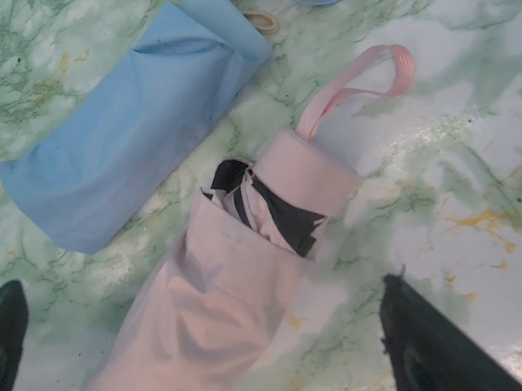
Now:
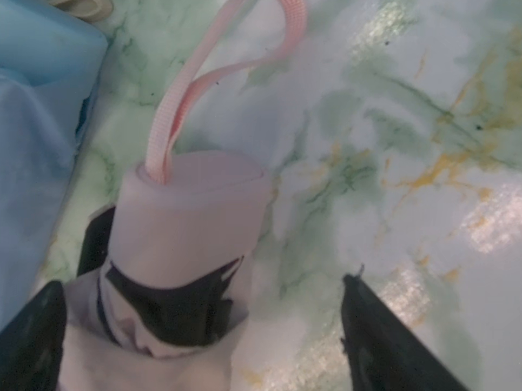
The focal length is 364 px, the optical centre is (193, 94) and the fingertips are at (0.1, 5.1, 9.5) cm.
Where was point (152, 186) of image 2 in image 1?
[301, 139]
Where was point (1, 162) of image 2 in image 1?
[195, 97]
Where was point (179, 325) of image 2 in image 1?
[289, 231]
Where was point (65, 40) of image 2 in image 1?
[255, 39]
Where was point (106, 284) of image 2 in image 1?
[250, 190]
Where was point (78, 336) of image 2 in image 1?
[221, 215]
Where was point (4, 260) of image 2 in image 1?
[156, 164]
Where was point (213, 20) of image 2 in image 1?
[353, 60]
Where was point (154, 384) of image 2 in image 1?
[265, 259]
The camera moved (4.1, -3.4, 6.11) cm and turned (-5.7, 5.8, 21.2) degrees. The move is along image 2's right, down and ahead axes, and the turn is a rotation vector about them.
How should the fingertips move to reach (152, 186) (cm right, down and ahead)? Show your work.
In image 1: (301, 139)
Lens distortion: small
Corrected for the turn = (301, 139) rotated by (5.7, -5.8, -21.2) degrees = (265, 68)
Disparity in y = 68 - 186 = -118 px
Pixels from centre = 68 - 94 = -26 px
Depth = (focal length * move down - pixels from centre * move ahead) / disparity = (364 * (-3.4) - (-26) * 6.11) / (-118) = (-1237.6 - (-158.86)) / (-118) = -1078.74 / (-118) = 9.1 cm
Right of the camera = (x - centre x) * depth / focal length = (152 - 193) * 9.1 / 364 = -1.0 cm
Down from the camera = (y - centre y) * depth / focal length = (186 - 94) * 9.1 / 364 = 2.3 cm
Offset = (right, down, depth) - fingertips = (-1.0, 2.3, 9.1) - (0.1, 5.1, 9.5) = (-1.1, -2.8, -0.4) cm
Between the fingers? no
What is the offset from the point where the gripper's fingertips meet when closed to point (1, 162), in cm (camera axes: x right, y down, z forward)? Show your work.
In image 1: (195, 97)
Lens distortion: small
Corrected for the turn = (195, 97) rotated by (5.7, -5.8, -21.2) degrees = (153, 67)
Disparity in x = 153 - 1 = 152 px
Pixels from centre = 153 - 193 = -40 px
Depth = (focal length * move right - pixels from centre * move ahead) / disparity = (364 * 4.1 - (-40) * 6.11) / 152 = (1492.4 - (-244.4)) / 152 = 1736.8 / 152 = 11.4 cm
Right of the camera ~ -6.1 cm
Down from the camera ~ 2.0 cm
Offset = (right, down, depth) - fingertips = (-6.1, 2.0, 11.4) - (0.1, 5.1, 9.5) = (-6.2, -3.1, 1.9) cm
Between the fingers? no
